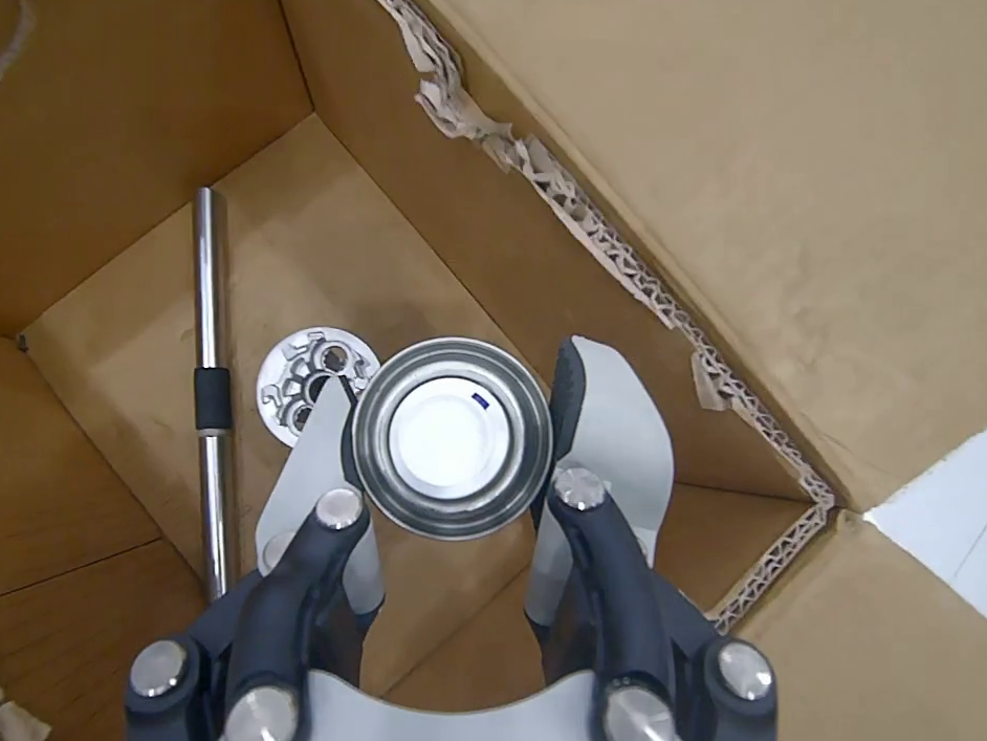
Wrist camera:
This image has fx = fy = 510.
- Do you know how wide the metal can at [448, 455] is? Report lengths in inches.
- approx. 1.6 in
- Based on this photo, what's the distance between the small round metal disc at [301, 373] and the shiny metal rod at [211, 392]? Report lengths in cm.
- approx. 6.5 cm
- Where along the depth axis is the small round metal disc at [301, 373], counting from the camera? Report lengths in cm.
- approx. 23.4 cm
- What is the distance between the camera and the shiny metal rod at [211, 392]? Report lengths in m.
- approx. 0.264 m
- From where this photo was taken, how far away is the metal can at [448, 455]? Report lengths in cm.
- approx. 10.5 cm
